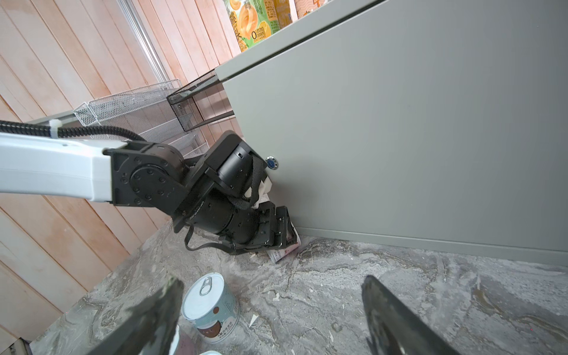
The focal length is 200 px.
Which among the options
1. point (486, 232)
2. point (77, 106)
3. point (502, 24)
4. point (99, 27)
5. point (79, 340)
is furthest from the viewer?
point (99, 27)

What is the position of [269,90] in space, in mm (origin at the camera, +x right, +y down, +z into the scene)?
(-1, -117, 298)

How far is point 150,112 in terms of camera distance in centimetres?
79.4

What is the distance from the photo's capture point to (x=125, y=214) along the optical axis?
0.715 meters

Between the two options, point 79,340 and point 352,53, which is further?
point 79,340

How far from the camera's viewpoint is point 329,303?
0.301m

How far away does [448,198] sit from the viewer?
26.0cm

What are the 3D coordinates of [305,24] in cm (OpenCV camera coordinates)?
(4.2, -16.6, 23.5)

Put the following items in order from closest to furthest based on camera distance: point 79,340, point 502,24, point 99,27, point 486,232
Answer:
point 502,24
point 486,232
point 79,340
point 99,27

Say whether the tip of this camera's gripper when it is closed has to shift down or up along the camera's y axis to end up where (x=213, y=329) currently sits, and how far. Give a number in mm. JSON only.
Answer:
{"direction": "down", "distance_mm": 171}

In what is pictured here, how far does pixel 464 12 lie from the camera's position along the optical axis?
0.583 ft

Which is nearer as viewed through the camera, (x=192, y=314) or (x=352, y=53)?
(x=352, y=53)

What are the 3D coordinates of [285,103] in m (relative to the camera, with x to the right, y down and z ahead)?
(0.022, -0.099, 0.298)

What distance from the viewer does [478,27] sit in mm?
178

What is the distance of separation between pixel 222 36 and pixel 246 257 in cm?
65.8

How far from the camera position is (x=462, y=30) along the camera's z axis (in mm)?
183

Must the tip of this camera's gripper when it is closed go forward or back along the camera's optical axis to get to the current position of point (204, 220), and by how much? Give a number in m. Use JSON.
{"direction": "forward", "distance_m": 0.152}

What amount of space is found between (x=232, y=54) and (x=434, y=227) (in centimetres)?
70.9

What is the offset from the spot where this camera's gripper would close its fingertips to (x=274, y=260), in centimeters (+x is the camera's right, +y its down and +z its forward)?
(1.0, 11.4, 30.7)

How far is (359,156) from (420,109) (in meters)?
0.087

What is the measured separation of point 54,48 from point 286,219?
84.9 centimetres

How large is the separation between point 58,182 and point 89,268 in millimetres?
628

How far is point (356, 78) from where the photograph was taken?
240 millimetres

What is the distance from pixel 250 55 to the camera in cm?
28.4

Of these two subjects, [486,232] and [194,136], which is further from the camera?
[194,136]

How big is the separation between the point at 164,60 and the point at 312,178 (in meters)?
0.821

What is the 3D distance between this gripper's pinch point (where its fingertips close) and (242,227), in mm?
198
